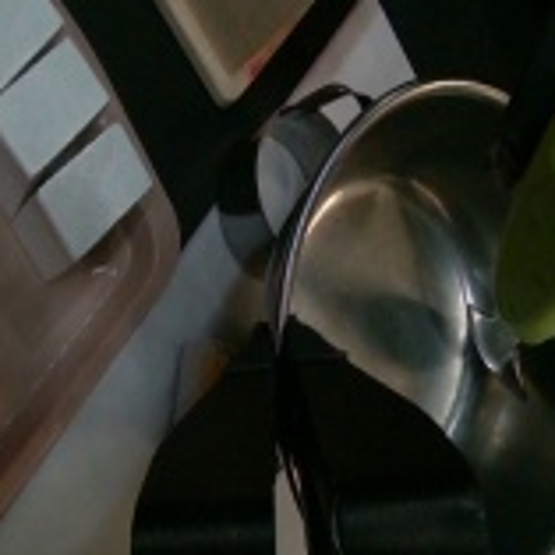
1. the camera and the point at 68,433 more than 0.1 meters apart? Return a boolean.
true
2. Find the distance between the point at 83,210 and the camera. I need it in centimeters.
approx. 16.7 centimeters
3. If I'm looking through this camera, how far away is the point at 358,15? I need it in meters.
approx. 0.294 meters
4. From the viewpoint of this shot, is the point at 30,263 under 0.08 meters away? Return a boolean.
false
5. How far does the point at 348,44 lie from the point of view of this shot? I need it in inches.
approx. 11.3 inches
